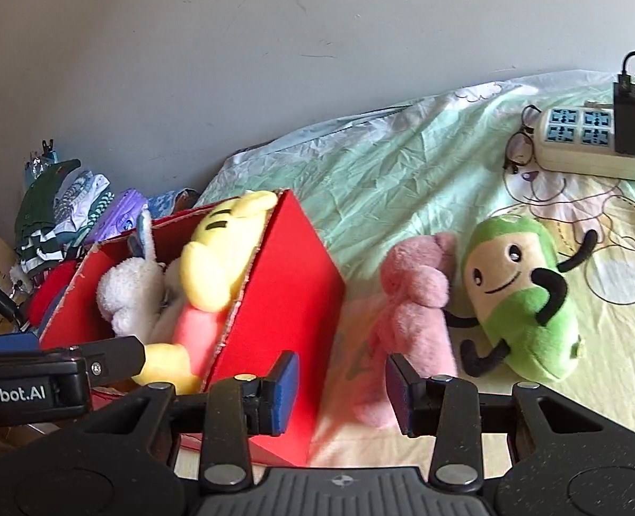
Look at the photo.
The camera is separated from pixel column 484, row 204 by 38.1 centimeters.
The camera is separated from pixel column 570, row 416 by 6.8 centimeters.
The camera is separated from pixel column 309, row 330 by 32.1 centimeters.
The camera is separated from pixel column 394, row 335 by 25.6 centimeters.
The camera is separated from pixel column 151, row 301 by 34.6 centimeters.
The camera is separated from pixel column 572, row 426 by 6.6 centimeters.
